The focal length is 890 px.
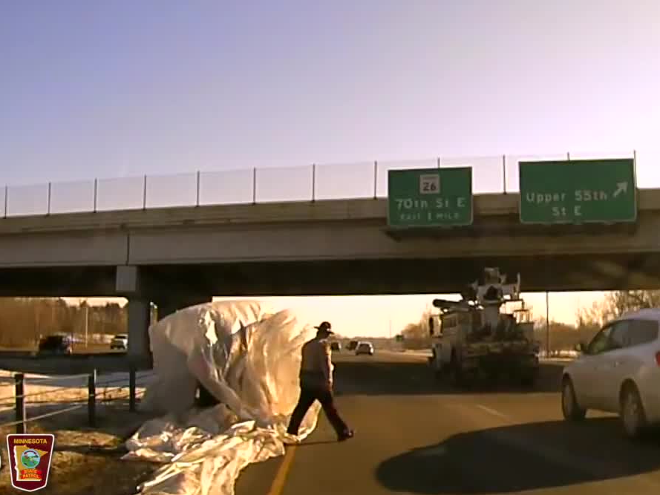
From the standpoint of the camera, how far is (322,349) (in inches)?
594

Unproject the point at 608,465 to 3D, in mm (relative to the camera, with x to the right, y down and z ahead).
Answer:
(3449, 2707, 11214)

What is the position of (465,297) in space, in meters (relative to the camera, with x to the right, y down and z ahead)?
(4.96, 1.85, 32.89)

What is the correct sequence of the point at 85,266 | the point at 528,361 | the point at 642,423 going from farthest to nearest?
1. the point at 85,266
2. the point at 528,361
3. the point at 642,423

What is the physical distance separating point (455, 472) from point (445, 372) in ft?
78.9

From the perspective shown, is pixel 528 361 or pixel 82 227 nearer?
pixel 528 361

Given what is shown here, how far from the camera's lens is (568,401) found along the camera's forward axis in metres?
16.5

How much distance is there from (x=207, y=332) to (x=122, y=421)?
236cm

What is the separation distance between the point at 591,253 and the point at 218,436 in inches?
1105

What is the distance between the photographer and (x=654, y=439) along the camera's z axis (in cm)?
1357

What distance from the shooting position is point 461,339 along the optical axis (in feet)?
101

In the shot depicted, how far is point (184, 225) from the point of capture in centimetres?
4032

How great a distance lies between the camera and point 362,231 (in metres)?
38.7

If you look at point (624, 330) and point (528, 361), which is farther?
point (528, 361)

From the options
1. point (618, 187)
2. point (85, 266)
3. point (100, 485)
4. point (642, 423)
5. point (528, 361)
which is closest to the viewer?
point (100, 485)

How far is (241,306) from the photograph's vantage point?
18.2m

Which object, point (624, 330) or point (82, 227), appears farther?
point (82, 227)

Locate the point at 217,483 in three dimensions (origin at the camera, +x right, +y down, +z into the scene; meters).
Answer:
(-1.20, 2.53, 9.52)

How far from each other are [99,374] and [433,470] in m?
21.9

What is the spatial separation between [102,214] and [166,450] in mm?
30306

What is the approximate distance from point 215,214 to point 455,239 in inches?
414

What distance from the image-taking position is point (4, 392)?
2379cm

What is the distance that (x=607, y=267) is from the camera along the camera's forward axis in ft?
146
